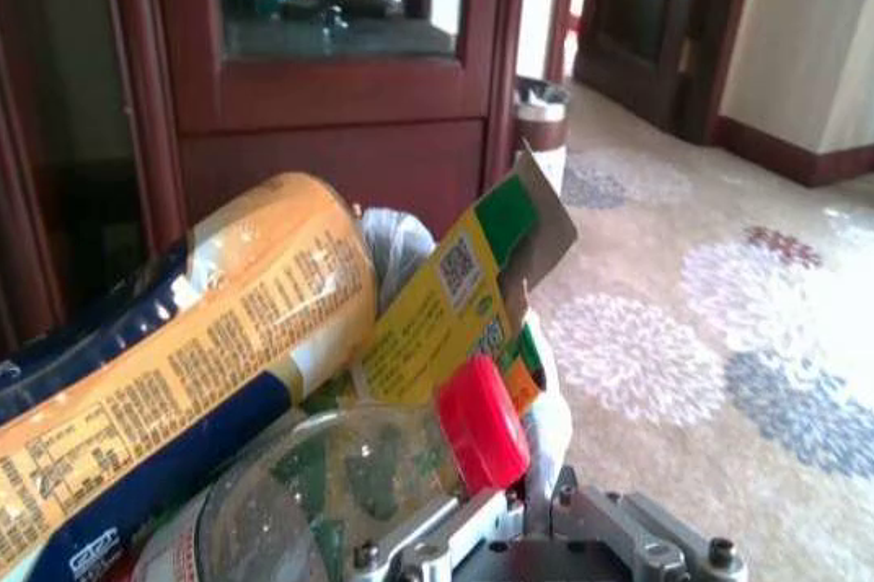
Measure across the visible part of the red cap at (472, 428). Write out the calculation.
Actual span: about 2.2 cm
Opposite edges: (446, 439), (514, 411)
Span in pixels = sqrt((514 - 446)^2 + (439 - 411)^2) = 74 px
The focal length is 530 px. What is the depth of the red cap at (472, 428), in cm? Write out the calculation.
Depth = focal length * actual span / span in pixels = 530 * 2.2 / 74 = 15.8 cm
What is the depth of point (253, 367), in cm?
19.0
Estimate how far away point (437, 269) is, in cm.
22.7
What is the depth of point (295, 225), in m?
0.210
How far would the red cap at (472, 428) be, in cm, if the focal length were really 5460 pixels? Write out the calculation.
Depth = focal length * actual span / span in pixels = 5460 * 2.2 / 74 = 162.3 cm
